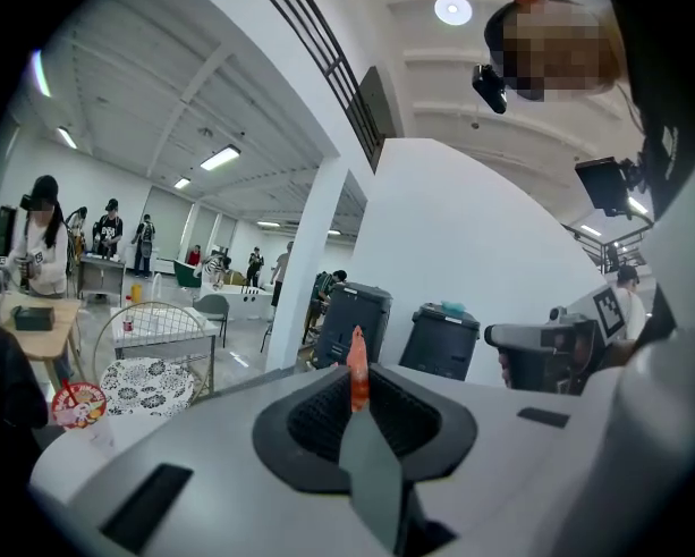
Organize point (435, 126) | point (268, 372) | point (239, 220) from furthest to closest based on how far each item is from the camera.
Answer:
point (239, 220) > point (435, 126) > point (268, 372)

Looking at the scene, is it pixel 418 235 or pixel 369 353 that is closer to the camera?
pixel 369 353

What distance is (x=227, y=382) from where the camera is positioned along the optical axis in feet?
4.625

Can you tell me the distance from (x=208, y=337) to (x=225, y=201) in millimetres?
4736

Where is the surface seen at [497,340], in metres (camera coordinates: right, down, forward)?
(0.162, 0.069, 0.142)

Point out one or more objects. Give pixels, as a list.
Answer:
- orange shrimp (357, 377)

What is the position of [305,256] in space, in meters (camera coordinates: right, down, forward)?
(-0.395, -0.203, 1.579)

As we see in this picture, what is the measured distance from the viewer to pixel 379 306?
4.808ft

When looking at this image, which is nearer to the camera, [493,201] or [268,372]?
[268,372]

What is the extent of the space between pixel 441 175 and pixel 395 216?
2.951 feet

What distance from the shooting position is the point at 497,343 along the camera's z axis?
0.465ft

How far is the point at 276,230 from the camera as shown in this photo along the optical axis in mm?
5857

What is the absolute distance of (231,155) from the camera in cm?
164.8

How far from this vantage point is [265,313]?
12.224 feet

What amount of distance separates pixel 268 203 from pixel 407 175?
11.645 ft

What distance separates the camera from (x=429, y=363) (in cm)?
121.1

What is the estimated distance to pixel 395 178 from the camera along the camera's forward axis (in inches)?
86.64

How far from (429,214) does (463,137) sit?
361.1 cm
